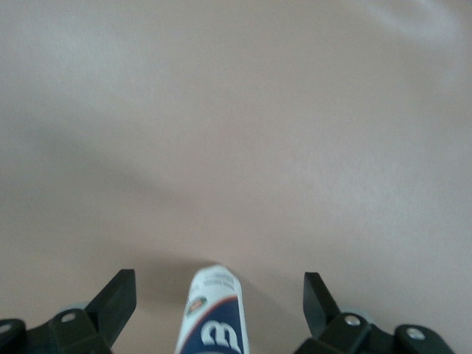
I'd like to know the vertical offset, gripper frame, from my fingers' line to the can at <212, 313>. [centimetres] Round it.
down: 9 cm

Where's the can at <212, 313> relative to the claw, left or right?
left

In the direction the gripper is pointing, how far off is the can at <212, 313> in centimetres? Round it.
approximately 12 cm

